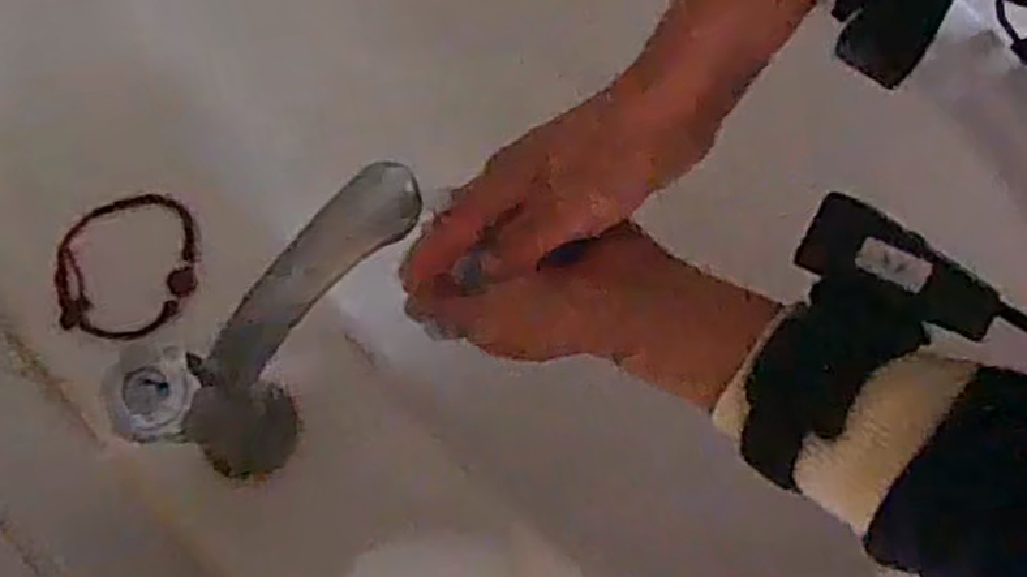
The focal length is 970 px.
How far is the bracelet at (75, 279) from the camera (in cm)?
44.5
